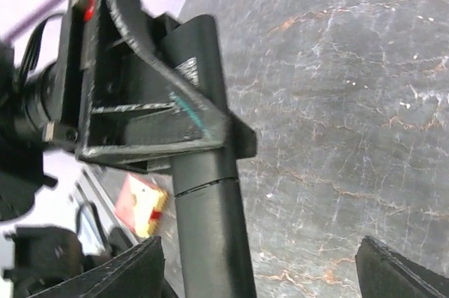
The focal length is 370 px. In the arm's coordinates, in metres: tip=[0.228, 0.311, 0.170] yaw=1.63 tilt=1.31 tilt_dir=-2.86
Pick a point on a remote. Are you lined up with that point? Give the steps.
Remote: pixel (214, 226)
Spot straight below the gripper: (405, 282)
Gap right in the image ~ -0.027 m
Gap up in the image ~ 0.013 m
Image right, in the arm's axes = (cos(yaw), sin(yaw)) = (cos(1.63), sin(1.63)) = (-0.059, 0.998)
Image up, in the arm's axes = (-sin(yaw), cos(yaw)) = (-0.998, -0.059)
Move = gap right * image right + gap up * image up = -0.027 * (-0.059, 0.998) + 0.013 * (-0.998, -0.059) = (-0.011, -0.028) m
Goal = tip + move = (0.228, 0.311) + (-0.011, -0.028) = (0.217, 0.283) m
Distance to move = sqrt((-0.011)**2 + (-0.028)**2) = 0.030 m
Lined up (within 0.02 m)? 0.030 >= 0.02, so no
